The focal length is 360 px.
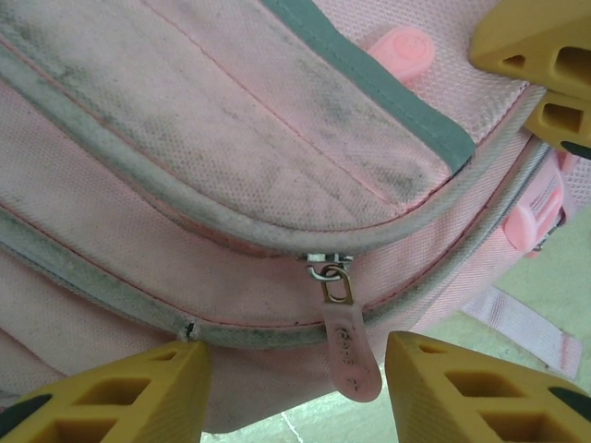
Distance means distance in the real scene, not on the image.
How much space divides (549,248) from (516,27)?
20.5 centimetres

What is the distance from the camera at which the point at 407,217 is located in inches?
3.35

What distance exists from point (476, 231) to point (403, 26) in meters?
0.066

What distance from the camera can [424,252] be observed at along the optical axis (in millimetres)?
103

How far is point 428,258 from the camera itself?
10.4 cm

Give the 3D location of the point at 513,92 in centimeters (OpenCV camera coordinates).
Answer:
(6.1, -3.5, 9.7)

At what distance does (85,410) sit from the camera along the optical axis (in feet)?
0.198

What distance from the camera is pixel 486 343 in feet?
0.729

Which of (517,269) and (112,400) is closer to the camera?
(112,400)

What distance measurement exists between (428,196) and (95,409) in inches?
3.23

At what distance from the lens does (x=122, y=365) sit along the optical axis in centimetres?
7.6

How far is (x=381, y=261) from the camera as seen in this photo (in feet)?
0.322

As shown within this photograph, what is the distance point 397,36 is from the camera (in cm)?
10.1

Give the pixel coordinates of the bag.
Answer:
(231, 120)

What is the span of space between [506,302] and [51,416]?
0.813 feet

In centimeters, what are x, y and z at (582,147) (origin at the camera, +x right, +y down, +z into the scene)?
(8.6, -2.1, 10.5)

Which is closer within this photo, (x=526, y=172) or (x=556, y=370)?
(x=526, y=172)
